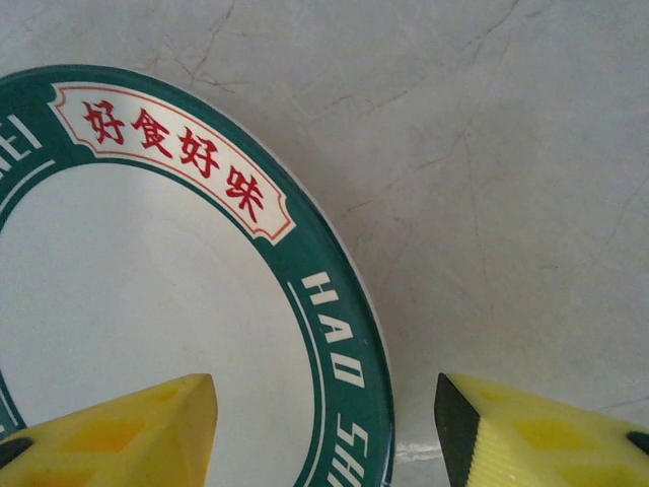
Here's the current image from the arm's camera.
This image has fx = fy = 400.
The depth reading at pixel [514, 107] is 0.09 m.
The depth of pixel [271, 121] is 0.11 m.
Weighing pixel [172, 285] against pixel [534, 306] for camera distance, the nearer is pixel [534, 306].
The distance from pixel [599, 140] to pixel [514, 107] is 0.02 m.
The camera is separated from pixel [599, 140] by 0.08 m.
